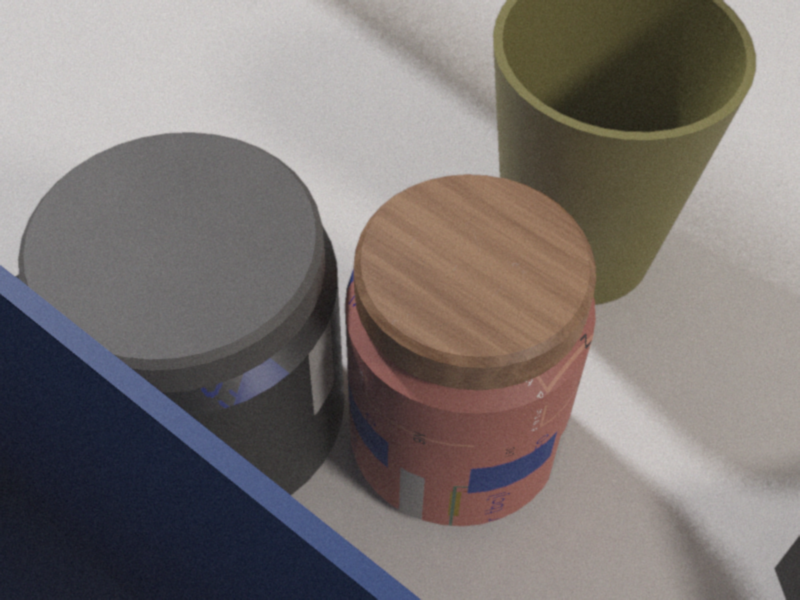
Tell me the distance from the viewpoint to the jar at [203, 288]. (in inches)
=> about 11.4 inches
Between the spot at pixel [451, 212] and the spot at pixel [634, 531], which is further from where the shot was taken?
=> the spot at pixel [634, 531]
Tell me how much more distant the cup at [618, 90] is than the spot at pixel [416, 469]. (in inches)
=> about 2.9 inches
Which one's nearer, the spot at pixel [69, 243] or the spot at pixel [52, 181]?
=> the spot at pixel [69, 243]
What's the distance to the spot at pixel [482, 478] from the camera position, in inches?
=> about 12.6 inches
